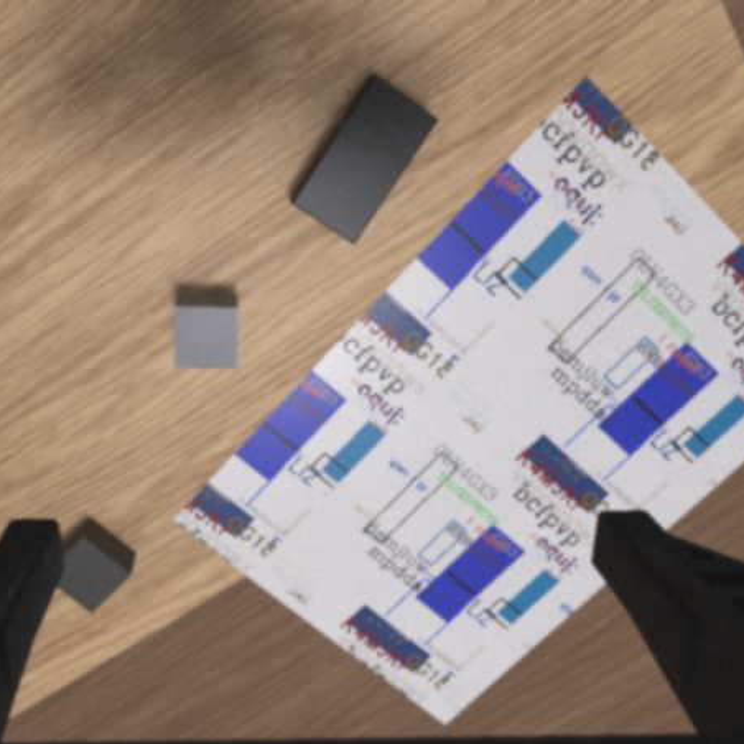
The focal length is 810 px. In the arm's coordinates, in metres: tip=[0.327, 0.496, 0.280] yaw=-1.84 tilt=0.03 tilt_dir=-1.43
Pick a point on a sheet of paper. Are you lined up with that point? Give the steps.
Sheet of paper: pixel (509, 412)
Going straight down, the gripper lands at: (267, 261)
Error right in the picture: about 0.126 m
Error up in the picture: about -0.080 m
Picture right, in the arm's axes = (cos(yaw), sin(yaw)) = (cos(-1.84), sin(-1.84)) = (-0.266, -0.964)
Picture up, in the arm's axes = (-sin(yaw), cos(yaw)) = (0.964, -0.266)
Move = error right * picture right + error up * picture up = 0.126 * (-0.266, -0.964) + (-0.080) * (0.964, -0.266) = (-0.111, -0.100) m
Target = tip + move = (0.327, 0.496) + (-0.111, -0.100) = (0.216, 0.396) m
Distance to move = sqrt((-0.111)^2 + (-0.100)^2) = 0.149 m
Lined up (within 0.02 m)? 0.149 >= 0.02, so no
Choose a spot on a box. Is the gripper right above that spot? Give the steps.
Box: pixel (362, 158)
Going straight down, the gripper lands at: (267, 261)
Error right in the picture: about 0.042 m
Error up in the picture: about 0.049 m
Picture right, in the arm's axes = (cos(yaw), sin(yaw)) = (cos(-1.84), sin(-1.84)) = (-0.266, -0.964)
Picture up, in the arm's axes = (-sin(yaw), cos(yaw)) = (0.964, -0.266)
Move = error right * picture right + error up * picture up = 0.042 * (-0.266, -0.964) + 0.049 * (0.964, -0.266) = (0.036, -0.054) m
Target = tip + move = (0.327, 0.496) + (0.036, -0.054) = (0.363, 0.442) m
Distance to move = sqrt(0.036^2 + (-0.054)^2) = 0.065 m
Lined up (within 0.02 m)? 0.065 >= 0.02, so no
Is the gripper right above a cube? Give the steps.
Cube: pixel (206, 331)
Going straight down, the gripper lands at: (267, 261)
Error right in the picture: about -0.029 m
Error up in the picture: about -0.027 m
Picture right, in the arm's axes = (cos(yaw), sin(yaw)) = (cos(-1.84), sin(-1.84)) = (-0.266, -0.964)
Picture up, in the arm's axes = (-sin(yaw), cos(yaw)) = (0.964, -0.266)
Move = error right * picture right + error up * picture up = -0.029 * (-0.266, -0.964) + (-0.027) * (0.964, -0.266) = (-0.018, 0.035) m
Target = tip + move = (0.327, 0.496) + (-0.018, 0.035) = (0.309, 0.531) m
Distance to move = sqrt((-0.018)^2 + 0.035^2) = 0.039 m
Lined up (within 0.02 m)? 0.039 >= 0.02, so no
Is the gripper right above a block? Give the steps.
Block: pixel (94, 565)
Going straight down, the gripper lands at: (267, 261)
Error right in the picture: about -0.091 m
Error up in the picture: about -0.152 m
Picture right, in the arm's axes = (cos(yaw), sin(yaw)) = (cos(-1.84), sin(-1.84)) = (-0.266, -0.964)
Picture up, in the arm's axes = (-sin(yaw), cos(yaw)) = (0.964, -0.266)
Move = error right * picture right + error up * picture up = -0.091 * (-0.266, -0.964) + (-0.152) * (0.964, -0.266) = (-0.122, 0.128) m
Target = tip + move = (0.327, 0.496) + (-0.122, 0.128) = (0.205, 0.624) m
Distance to move = sqrt((-0.122)^2 + 0.128^2) = 0.177 m
Lined up (within 0.02 m)? 0.177 >= 0.02, so no
